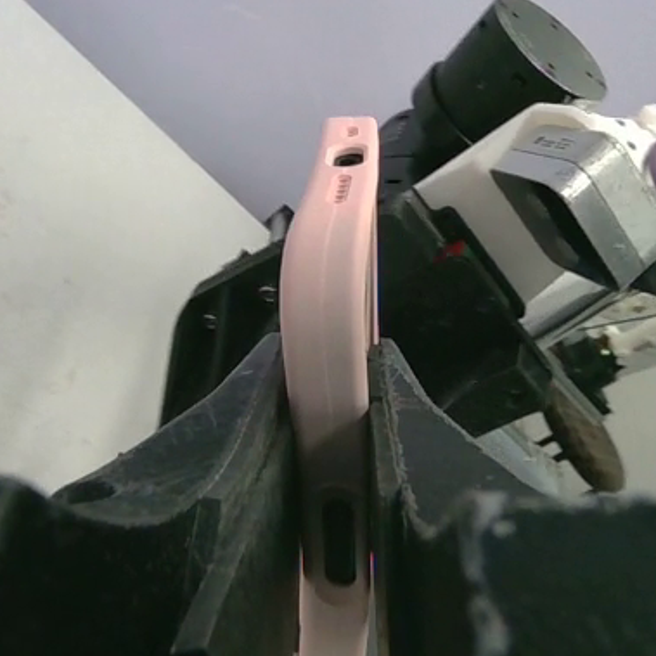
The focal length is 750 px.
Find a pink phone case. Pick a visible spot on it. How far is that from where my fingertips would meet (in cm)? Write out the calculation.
Where the fingertips would meet: pixel (333, 350), depth ≈ 14.9 cm
Pink phone case: pixel (329, 312), depth ≈ 10.1 cm
Forward = object depth - fingertip depth = 10.1 - 14.9 = -4.8 cm
Right of the fingertips ≈ 0.1 cm
Down from the fingertips ≈ -1.1 cm
Distance = sqrt(forward^2 + right^2 + down^2) = sqrt((-4.8)^2 + 0.1^2 + (-1.1)^2) = 4.9 cm
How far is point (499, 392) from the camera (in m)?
0.247
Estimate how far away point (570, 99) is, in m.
0.269
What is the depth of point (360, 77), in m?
0.765
